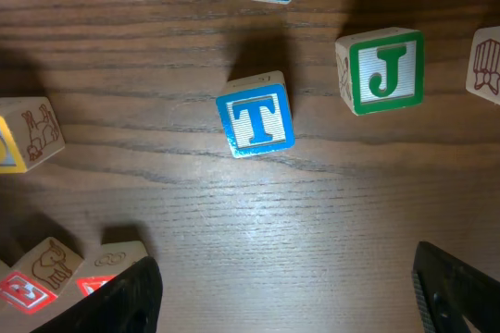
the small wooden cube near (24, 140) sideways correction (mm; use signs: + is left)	121
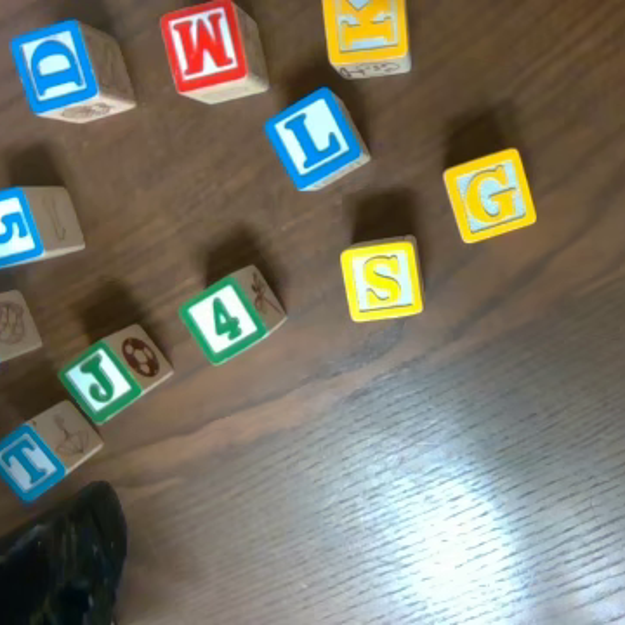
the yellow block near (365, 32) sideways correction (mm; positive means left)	11
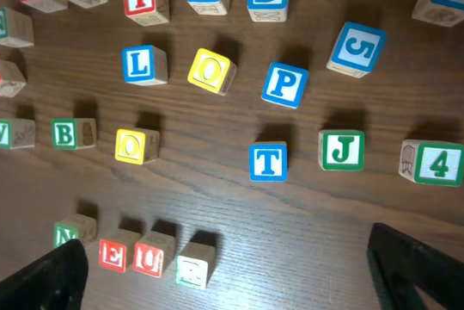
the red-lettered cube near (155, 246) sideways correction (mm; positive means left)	61
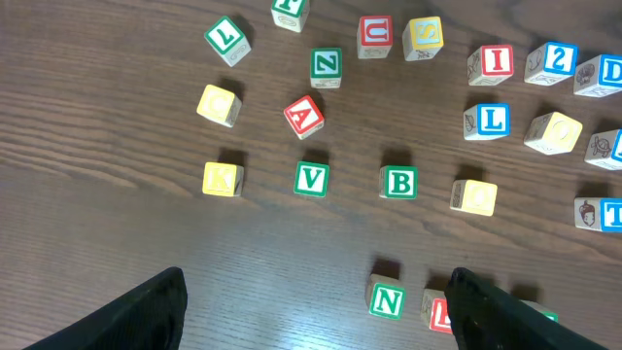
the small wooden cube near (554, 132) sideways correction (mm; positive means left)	-226
